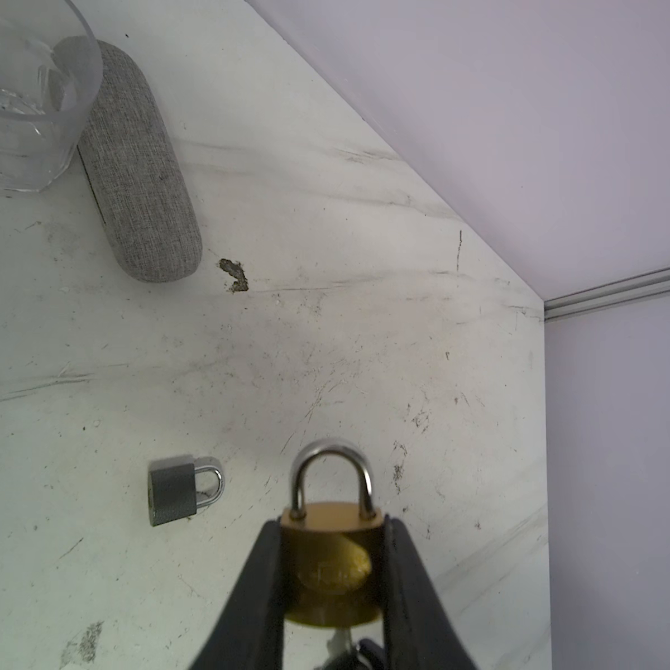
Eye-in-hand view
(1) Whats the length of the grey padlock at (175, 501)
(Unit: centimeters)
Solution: Around 5.4 centimeters
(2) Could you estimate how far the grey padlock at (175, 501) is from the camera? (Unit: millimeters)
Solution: Around 251 millimeters
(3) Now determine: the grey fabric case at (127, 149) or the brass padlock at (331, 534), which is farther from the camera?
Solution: The grey fabric case
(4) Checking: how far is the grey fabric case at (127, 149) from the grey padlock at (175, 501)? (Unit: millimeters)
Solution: Around 221 millimeters
